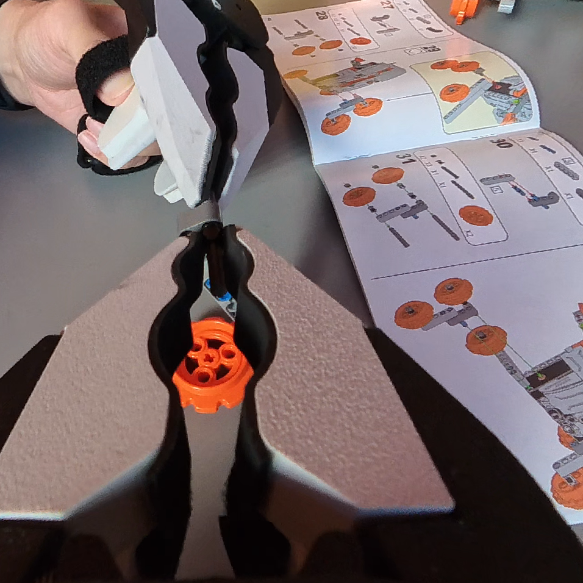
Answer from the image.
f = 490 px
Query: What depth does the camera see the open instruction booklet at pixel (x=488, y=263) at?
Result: 23.0cm
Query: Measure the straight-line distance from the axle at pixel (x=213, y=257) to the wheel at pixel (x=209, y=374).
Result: 6.5cm
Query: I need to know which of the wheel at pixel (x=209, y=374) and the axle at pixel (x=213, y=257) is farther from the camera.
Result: the wheel
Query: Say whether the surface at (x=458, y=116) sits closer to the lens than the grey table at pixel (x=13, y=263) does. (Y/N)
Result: N
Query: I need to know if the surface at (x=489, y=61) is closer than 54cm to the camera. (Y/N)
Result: Y
